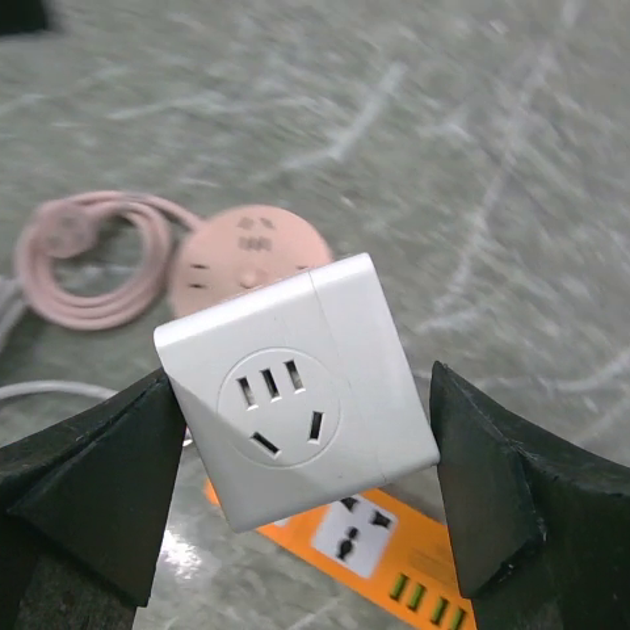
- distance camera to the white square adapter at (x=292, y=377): 12.9 cm.
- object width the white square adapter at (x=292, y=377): 5.6 cm.
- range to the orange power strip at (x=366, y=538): 26.1 cm.
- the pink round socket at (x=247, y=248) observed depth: 31.9 cm.
